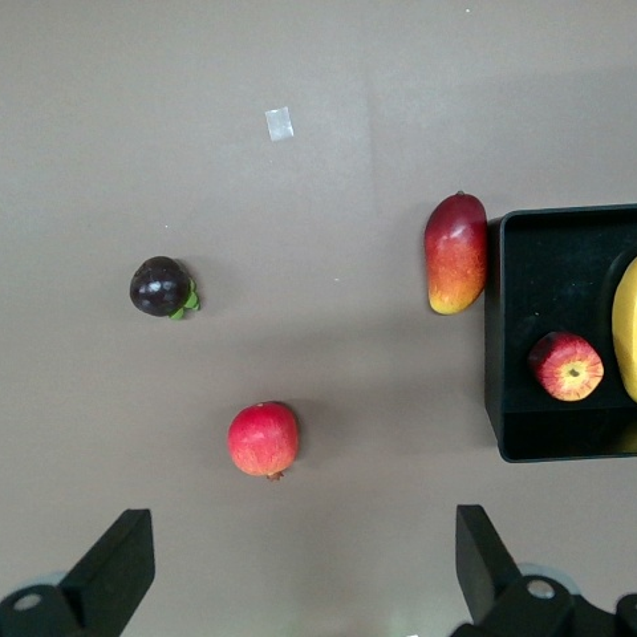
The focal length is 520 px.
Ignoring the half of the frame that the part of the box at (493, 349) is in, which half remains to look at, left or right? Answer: left
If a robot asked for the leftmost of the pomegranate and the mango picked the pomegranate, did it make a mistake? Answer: no
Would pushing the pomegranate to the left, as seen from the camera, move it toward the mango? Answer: no
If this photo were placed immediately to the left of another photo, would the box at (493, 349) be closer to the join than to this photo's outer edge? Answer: yes
